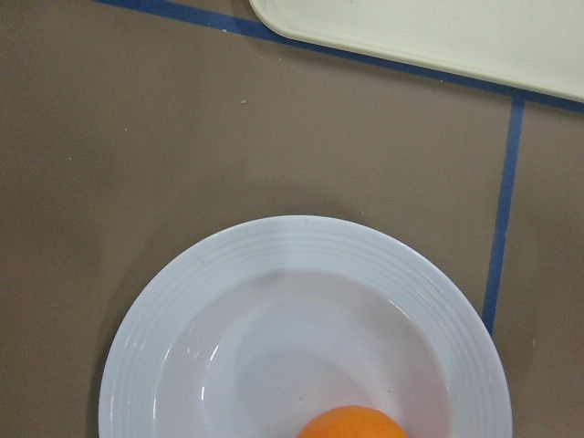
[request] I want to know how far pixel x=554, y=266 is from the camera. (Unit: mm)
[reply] The z-distance from the camera to pixel x=554, y=266 is 319 millimetres.
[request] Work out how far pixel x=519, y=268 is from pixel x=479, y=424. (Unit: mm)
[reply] Pixel x=519, y=268 and pixel x=479, y=424 are 114 millimetres apart.
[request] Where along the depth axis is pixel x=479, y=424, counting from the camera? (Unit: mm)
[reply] The camera sees pixel x=479, y=424 at a depth of 282 millimetres.
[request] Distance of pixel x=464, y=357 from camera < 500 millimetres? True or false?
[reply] True.
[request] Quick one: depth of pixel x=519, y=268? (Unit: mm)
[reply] The photo places pixel x=519, y=268 at a depth of 313 millimetres.
